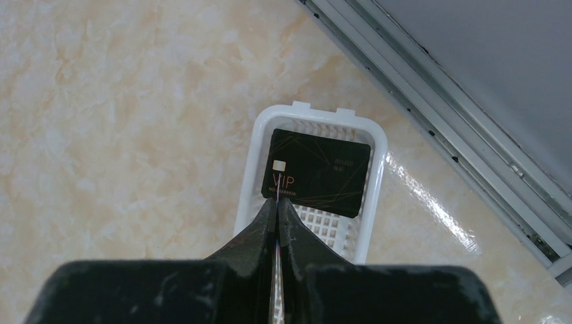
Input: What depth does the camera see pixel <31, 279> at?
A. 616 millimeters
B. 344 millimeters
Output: B
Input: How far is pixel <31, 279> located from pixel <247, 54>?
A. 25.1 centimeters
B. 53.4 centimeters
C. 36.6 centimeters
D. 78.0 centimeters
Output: C
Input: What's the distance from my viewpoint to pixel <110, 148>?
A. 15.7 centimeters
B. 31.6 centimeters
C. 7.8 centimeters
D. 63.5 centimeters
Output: B
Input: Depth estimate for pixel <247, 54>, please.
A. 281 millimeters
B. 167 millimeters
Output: A
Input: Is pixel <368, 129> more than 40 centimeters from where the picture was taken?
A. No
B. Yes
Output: A
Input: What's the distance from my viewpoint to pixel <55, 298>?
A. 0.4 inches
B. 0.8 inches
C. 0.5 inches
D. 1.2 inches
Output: D
